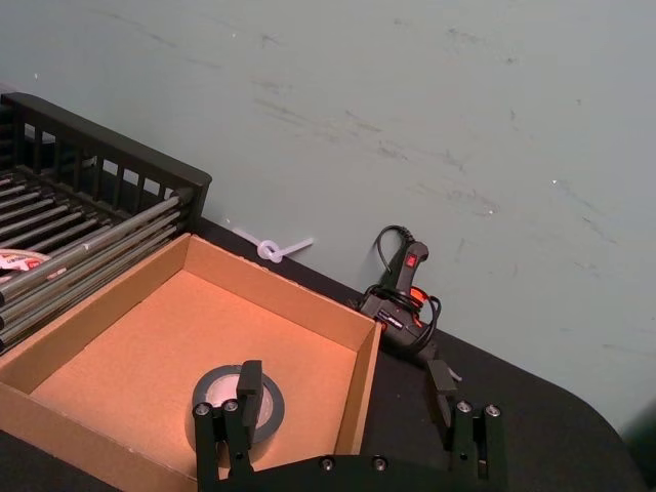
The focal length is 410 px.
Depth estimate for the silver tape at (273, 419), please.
24.3 cm
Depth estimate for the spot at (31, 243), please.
33.9 cm
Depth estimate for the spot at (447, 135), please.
38.9 cm
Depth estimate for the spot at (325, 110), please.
41.1 cm
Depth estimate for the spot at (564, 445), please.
37.9 cm
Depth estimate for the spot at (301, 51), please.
39.6 cm
